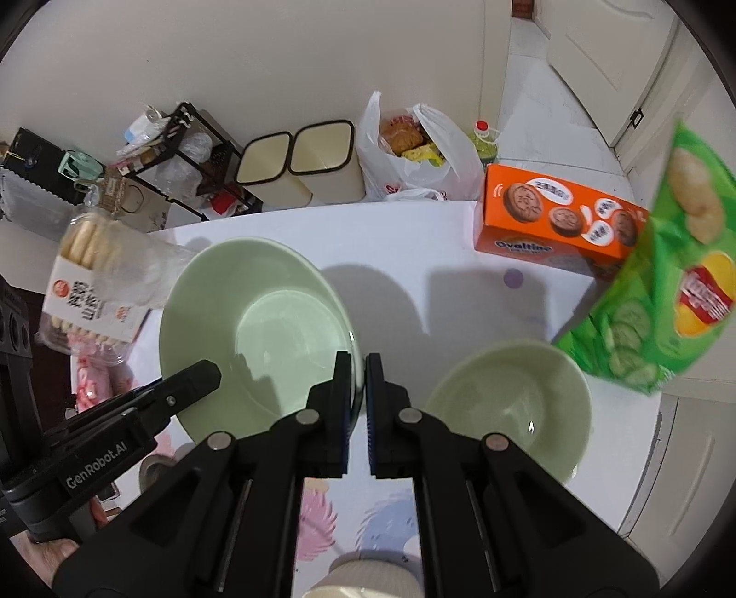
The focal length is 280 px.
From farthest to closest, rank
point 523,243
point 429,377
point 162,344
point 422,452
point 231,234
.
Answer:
1. point 231,234
2. point 429,377
3. point 523,243
4. point 162,344
5. point 422,452

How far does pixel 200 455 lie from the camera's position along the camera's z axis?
5.7cm

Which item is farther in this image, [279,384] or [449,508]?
[279,384]

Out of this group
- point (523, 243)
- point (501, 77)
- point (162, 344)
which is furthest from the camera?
point (501, 77)

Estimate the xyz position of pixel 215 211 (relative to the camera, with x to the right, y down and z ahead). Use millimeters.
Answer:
(-627, -348, 1117)

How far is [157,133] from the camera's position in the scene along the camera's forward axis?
2.032 ft

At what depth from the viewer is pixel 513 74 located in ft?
3.151

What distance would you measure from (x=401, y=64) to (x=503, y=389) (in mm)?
772

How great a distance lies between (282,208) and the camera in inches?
42.37

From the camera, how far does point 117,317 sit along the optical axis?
0.267 m

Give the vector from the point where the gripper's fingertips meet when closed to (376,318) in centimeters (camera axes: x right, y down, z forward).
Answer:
(1.5, -1.4, 9.2)

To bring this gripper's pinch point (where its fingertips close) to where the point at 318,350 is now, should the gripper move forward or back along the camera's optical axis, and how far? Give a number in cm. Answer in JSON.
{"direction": "forward", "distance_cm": 3.2}

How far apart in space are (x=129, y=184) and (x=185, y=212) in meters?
0.379

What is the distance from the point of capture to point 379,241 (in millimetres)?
232

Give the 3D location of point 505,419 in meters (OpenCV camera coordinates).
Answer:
(0.113, 0.098, 0.176)

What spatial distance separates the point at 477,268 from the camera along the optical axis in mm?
206

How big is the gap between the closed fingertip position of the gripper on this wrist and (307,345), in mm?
46

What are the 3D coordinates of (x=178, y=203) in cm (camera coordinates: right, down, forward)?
(-74.6, -36.1, 98.1)

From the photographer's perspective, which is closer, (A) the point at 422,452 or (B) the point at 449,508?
(B) the point at 449,508

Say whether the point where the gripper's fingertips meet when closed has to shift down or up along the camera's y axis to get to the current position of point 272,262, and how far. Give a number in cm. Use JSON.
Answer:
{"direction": "up", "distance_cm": 5.0}

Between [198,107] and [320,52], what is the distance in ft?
1.533

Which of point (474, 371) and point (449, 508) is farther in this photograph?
point (474, 371)

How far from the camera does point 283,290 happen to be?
0.169m

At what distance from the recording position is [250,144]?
923mm

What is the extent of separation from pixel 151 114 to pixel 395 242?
38.37 inches

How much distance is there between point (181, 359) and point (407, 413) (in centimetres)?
13.1
